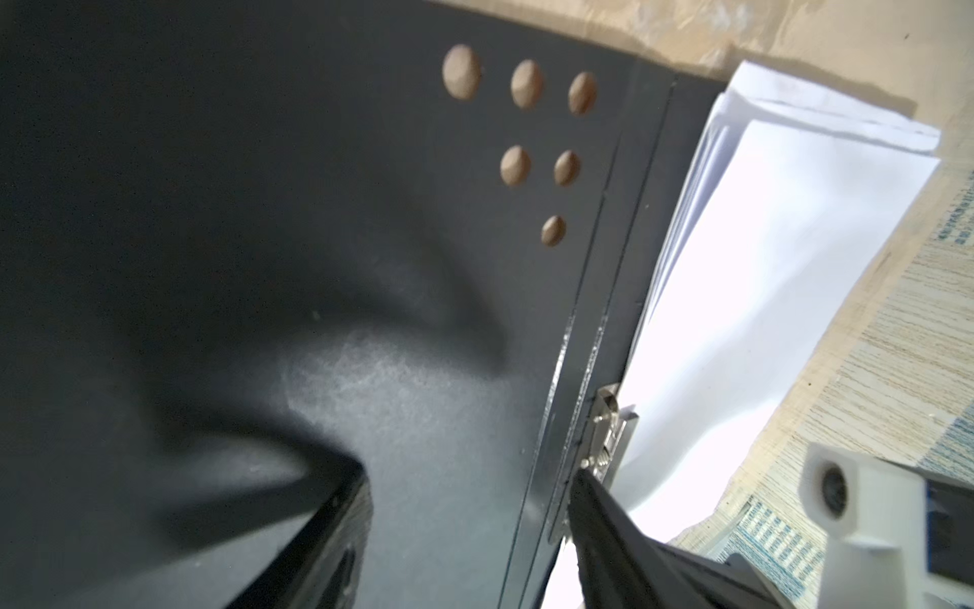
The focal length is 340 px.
gap between jaw tips and the metal clip at column 606, row 438? Reply in plain English.
=> It's 0.063 meters.
